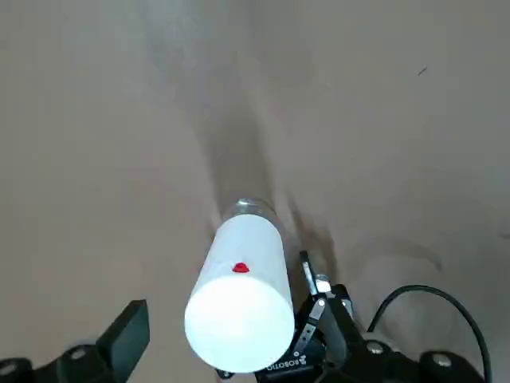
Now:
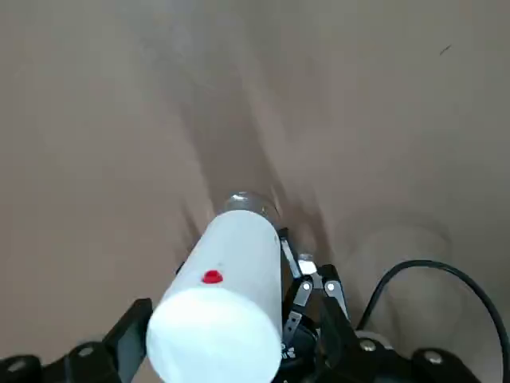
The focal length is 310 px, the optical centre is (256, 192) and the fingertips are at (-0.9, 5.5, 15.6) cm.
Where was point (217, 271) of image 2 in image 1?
[243, 263]
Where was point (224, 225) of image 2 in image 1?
[235, 227]
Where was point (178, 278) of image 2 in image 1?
[207, 270]
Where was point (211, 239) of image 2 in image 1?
[226, 239]
